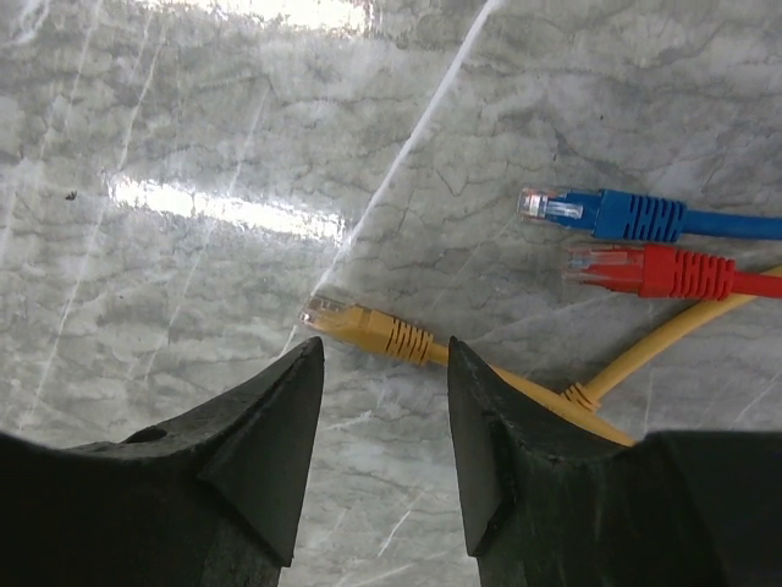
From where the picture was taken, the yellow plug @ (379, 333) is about 151 millimetres away.
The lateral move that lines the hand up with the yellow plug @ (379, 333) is 1 millimetre left.
